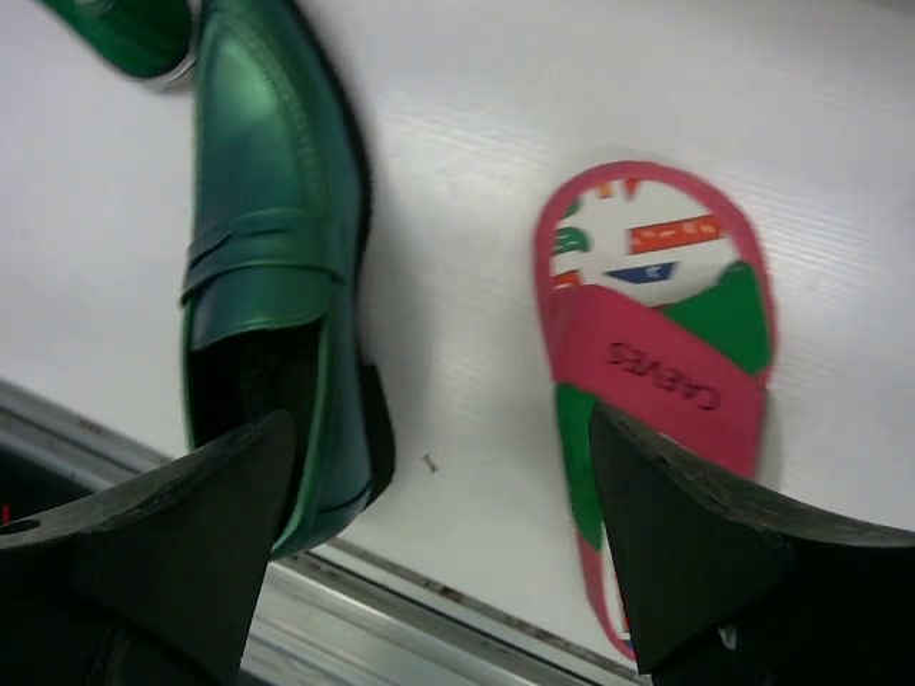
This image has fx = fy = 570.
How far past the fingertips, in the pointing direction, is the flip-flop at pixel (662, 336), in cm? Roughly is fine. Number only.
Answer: 6
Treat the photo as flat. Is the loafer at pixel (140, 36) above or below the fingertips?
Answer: above
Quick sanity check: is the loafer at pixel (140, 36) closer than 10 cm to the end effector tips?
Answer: no
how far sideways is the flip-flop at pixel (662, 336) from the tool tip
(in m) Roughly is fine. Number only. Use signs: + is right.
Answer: 0.08
